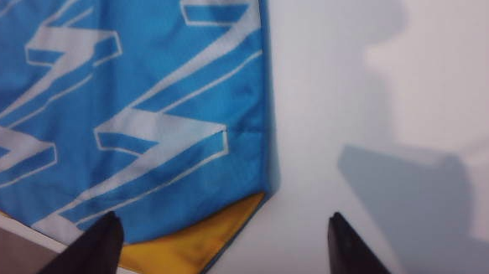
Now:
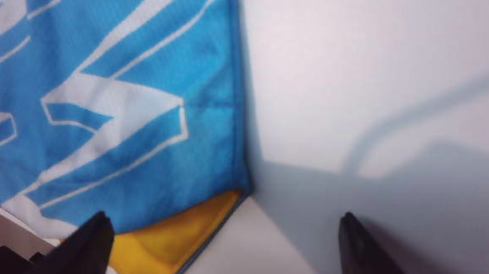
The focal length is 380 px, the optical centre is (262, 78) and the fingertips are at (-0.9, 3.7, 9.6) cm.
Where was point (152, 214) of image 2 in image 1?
[192, 215]
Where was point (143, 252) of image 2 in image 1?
[172, 254]
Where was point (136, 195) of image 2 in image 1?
[175, 203]
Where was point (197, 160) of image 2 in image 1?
[235, 169]
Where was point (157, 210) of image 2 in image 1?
[197, 212]
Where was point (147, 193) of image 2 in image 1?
[186, 200]
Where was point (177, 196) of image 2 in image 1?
[216, 198]
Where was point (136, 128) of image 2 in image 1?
[181, 150]
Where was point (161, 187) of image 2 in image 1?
[201, 193]
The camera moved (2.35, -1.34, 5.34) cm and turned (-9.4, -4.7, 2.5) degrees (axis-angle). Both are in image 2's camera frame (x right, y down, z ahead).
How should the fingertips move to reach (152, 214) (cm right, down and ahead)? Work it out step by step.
Same point in image 1: (192, 215)
Lens distortion: small
Corrected for the turn = (192, 215) rotated by (9.4, 4.7, -2.5) degrees = (231, 149)
Parallax in x = 231 − 152 = 79 px
Pixels from centre = 231 − 262 = -31 px
Depth = (focal length × move right − pixels from centre × move ahead) / parallax = (380 × 2.35 − (-31) × 5.34) / 79 = (893 − (-165.54)) / 79 = 1058.54 / 79 = 13.4 cm
Right of the camera = (x − centre x) × depth / focal length = (152 − 262) × 13.4 / 380 = -3.9 cm
Down from the camera = (y − centre y) × depth / focal length = (214 − 78) × 13.4 / 380 = 4.8 cm
Offset = (right, down, depth) − fingertips = (-3.9, 4.8, 13.4) − (-0.9, 3.7, 9.6) = (-3.0, 1.1, 3.8) cm
Between the fingers? no
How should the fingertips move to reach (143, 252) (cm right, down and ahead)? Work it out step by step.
Same point in image 1: (172, 254)
Lens distortion: small
Corrected for the turn = (172, 254) rotated by (9.4, 4.7, -2.5) degrees = (215, 184)
Parallax in x = 215 − 143 = 72 px
Pixels from centre = 215 − 262 = -47 px
Depth = (focal length × move right − pixels from centre × move ahead) / parallax = (380 × 2.35 − (-47) × 5.34) / 72 = (893 − (-250.98)) / 72 = 1143.98 / 72 = 15.9 cm
Right of the camera = (x − centre x) × depth / focal length = (143 − 262) × 15.9 / 380 = -5.0 cm
Down from the camera = (y − centre y) × depth / focal length = (252 − 78) × 15.9 / 380 = 7.3 cm
Offset = (right, down, depth) − fingertips = (-5.0, 7.3, 15.9) − (-0.9, 3.7, 9.6) = (-4.1, 3.6, 6.3) cm
Between the fingers? no
